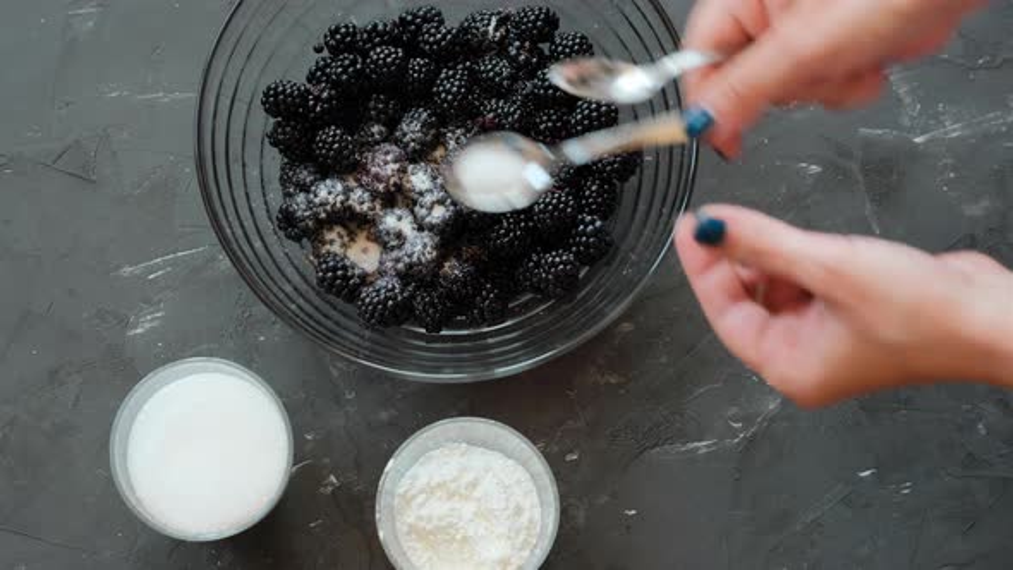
Can the hand, opened 10 cm, get around the small glass bowl at (136,407)?

Yes

Tell me how far into the scene the small glass bowl at (136,407) sits, measured from the camera. Answer in a sentence.

It's 62.9 cm away.

dist the metal spoon at (538,162) to the small glass bowl at (136,407)? Tell me briefly.

About 19.9 cm.

